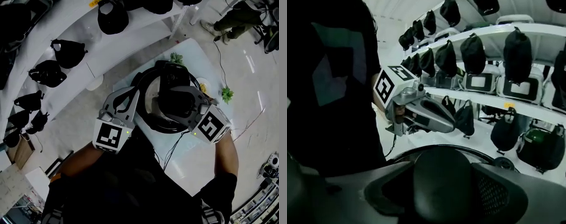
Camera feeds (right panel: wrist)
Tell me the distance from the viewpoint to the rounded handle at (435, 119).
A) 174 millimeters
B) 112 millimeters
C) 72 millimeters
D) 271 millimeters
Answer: A)
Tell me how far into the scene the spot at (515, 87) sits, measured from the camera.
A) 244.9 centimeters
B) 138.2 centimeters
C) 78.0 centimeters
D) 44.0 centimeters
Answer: D)
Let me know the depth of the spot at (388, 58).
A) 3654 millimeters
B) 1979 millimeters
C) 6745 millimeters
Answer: A)
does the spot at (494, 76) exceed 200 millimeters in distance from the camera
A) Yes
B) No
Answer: A)
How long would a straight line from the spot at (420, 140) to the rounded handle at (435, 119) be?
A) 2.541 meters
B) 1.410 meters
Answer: B)
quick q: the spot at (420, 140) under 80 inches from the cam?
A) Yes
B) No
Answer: A)
